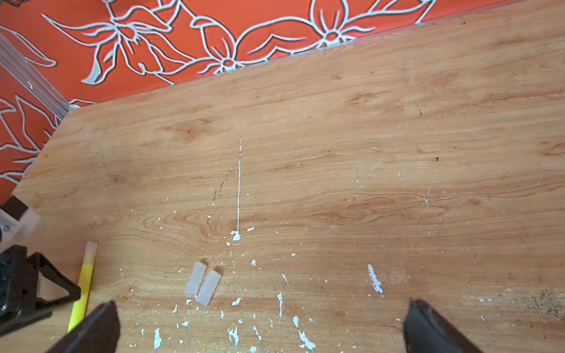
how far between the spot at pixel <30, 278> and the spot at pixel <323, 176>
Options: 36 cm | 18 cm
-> 36 cm
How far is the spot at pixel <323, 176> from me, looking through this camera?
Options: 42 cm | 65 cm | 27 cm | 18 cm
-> 42 cm
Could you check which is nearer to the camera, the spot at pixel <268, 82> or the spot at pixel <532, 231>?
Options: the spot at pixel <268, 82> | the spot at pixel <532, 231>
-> the spot at pixel <532, 231>
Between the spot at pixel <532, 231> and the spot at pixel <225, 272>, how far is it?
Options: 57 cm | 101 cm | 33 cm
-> 33 cm
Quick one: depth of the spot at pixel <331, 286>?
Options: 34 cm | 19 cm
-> 34 cm
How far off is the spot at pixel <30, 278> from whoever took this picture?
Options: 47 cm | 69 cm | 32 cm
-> 32 cm
